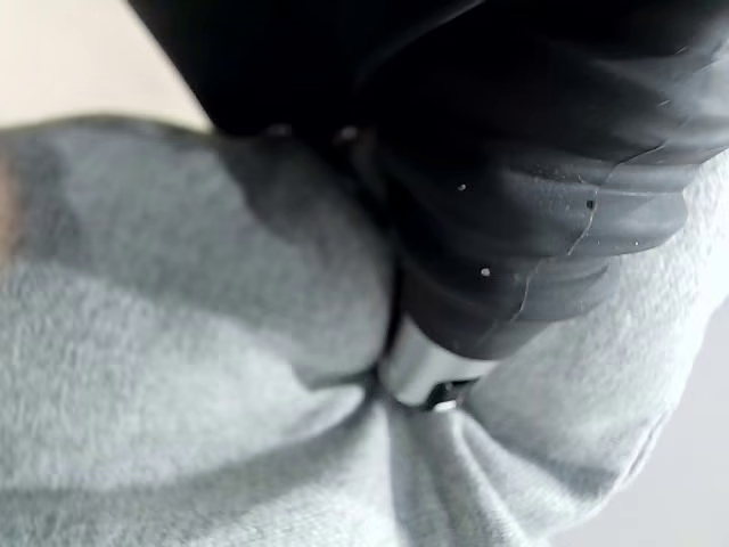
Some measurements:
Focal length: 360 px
(1) Which one is more distant from the lens: pixel 567,460 or pixel 152,254?
Solution: Pixel 567,460.
(2) Which one is more distant from the lens: pixel 507,446 or pixel 148,58?
Solution: Pixel 148,58.
(3) Which one is more distant from the lens: pixel 50,57 or pixel 145,260?
Solution: Pixel 50,57.
